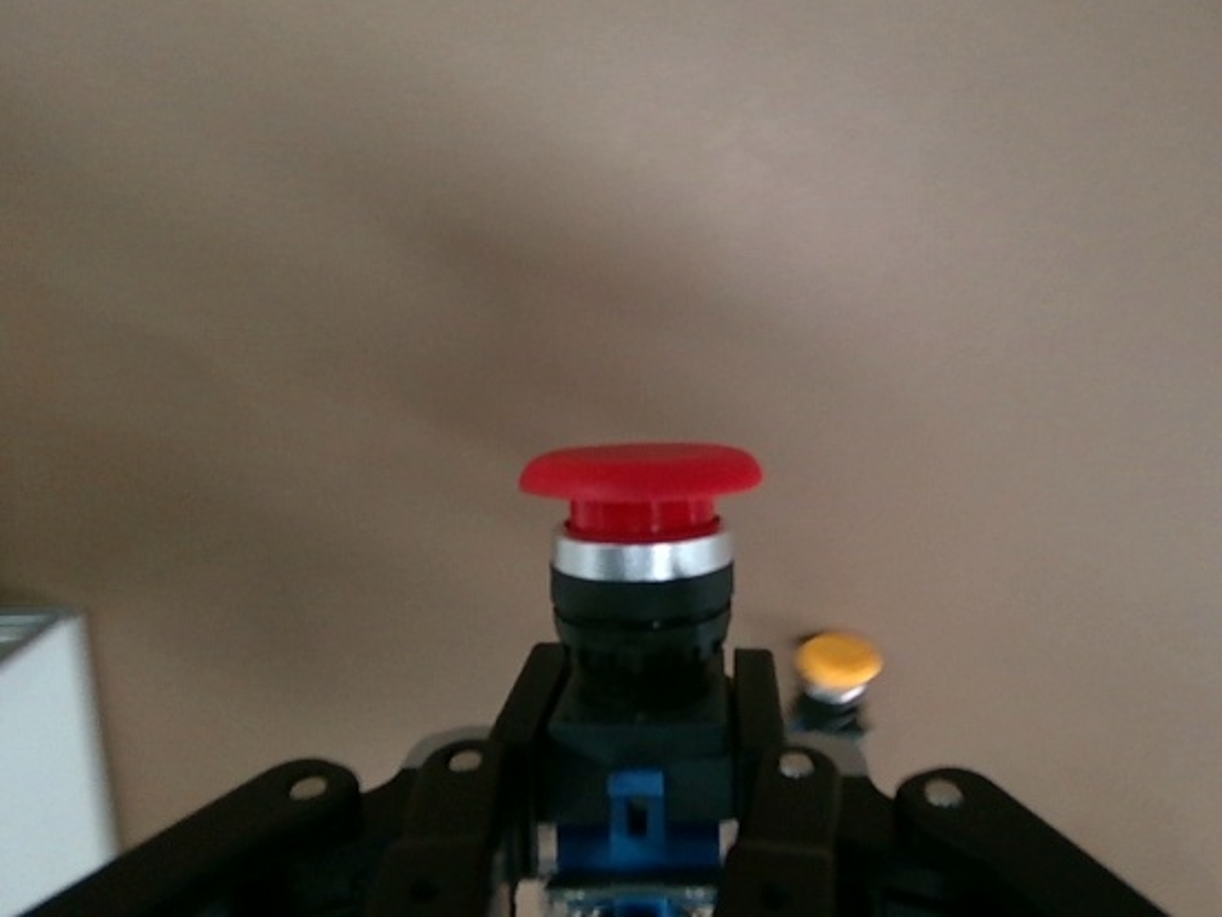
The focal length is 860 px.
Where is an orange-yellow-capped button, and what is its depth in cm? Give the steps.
Pixel: (833, 661)
Edge pixels: (795, 661), (882, 661)
Apparent size = 882 − 795 = 87 px
Physical size ≈ 4.4 cm
Depth = focal length × physical size ÷ apparent size = 860 × 4.4 ÷ 87 = 43.5 cm
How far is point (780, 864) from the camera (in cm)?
9.1
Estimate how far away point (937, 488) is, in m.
0.44
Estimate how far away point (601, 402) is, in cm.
41.7
